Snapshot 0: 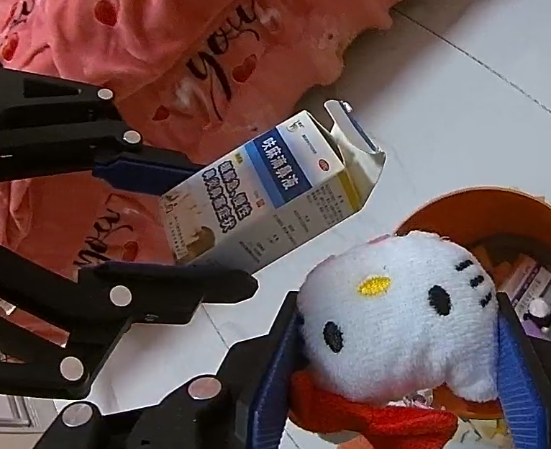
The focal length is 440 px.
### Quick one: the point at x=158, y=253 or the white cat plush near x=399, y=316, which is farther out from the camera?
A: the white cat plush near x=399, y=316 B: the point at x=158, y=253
B

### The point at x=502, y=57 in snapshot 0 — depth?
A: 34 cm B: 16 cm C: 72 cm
C

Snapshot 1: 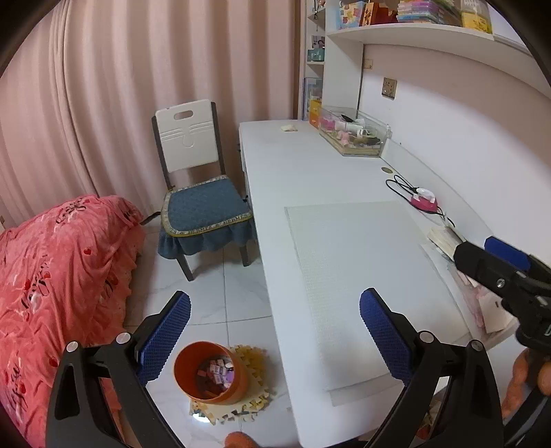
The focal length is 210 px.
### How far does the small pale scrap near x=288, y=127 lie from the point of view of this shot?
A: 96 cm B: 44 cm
A

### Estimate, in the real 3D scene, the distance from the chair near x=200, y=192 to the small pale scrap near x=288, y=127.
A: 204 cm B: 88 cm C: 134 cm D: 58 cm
D

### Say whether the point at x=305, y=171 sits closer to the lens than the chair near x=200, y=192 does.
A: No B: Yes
B

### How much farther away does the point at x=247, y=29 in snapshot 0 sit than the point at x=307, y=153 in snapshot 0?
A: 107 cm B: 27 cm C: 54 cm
C

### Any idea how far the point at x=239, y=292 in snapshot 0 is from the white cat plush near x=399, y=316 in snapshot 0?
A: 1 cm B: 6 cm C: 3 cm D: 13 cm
B

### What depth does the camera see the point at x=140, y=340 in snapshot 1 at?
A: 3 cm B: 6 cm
B

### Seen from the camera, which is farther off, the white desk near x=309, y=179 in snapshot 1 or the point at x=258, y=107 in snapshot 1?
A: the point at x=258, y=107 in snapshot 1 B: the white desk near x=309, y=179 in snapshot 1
A

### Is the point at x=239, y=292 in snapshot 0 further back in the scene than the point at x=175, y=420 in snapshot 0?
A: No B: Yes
B

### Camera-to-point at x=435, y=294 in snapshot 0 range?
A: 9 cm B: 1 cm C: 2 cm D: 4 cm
A

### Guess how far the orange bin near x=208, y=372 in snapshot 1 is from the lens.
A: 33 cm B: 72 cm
B

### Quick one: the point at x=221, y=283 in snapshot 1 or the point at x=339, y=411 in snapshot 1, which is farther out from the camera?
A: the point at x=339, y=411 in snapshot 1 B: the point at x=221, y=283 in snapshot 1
B

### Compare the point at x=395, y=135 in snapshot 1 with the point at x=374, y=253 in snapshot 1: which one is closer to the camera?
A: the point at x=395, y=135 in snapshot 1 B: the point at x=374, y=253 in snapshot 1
B

